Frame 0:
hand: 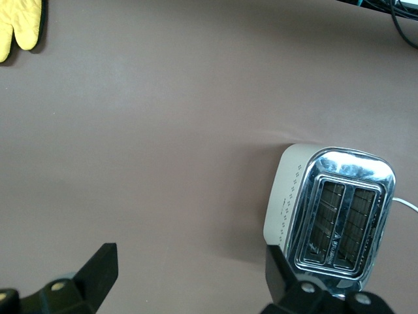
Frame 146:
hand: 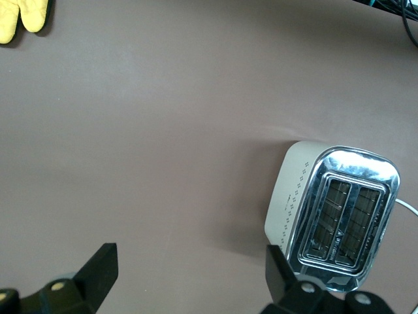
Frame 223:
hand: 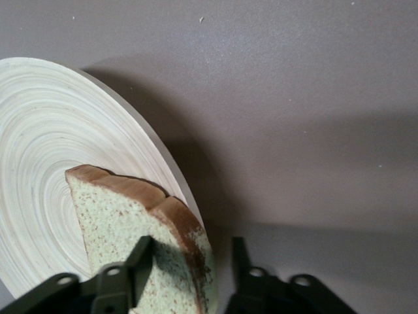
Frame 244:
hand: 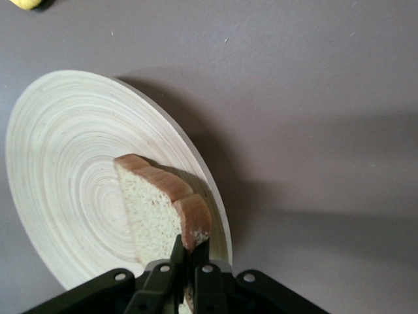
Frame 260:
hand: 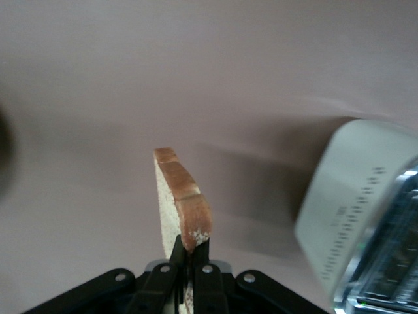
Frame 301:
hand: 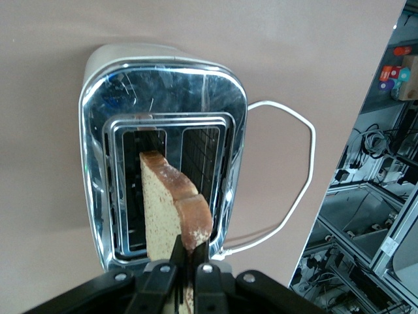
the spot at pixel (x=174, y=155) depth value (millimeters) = 236
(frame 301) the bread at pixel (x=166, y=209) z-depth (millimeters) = 169
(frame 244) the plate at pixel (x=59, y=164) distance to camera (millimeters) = 292
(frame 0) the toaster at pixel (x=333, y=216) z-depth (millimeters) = 415
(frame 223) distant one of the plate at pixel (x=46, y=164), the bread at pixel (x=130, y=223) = plate
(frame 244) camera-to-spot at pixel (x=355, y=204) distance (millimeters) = 185
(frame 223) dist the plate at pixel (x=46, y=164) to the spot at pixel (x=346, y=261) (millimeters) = 264
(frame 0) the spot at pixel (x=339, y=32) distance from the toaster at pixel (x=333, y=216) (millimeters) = 409
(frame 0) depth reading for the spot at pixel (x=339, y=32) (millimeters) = 553
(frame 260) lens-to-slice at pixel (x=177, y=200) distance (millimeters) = 144
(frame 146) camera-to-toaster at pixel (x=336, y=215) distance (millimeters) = 424
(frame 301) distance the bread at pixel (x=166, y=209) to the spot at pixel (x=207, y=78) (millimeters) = 116
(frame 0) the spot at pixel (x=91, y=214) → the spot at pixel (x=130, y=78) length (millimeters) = 326
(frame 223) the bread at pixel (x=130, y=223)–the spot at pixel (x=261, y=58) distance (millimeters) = 134
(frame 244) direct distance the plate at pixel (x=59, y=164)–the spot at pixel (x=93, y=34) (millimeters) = 150
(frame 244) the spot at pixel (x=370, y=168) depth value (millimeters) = 174
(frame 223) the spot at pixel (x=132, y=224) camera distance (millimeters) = 165
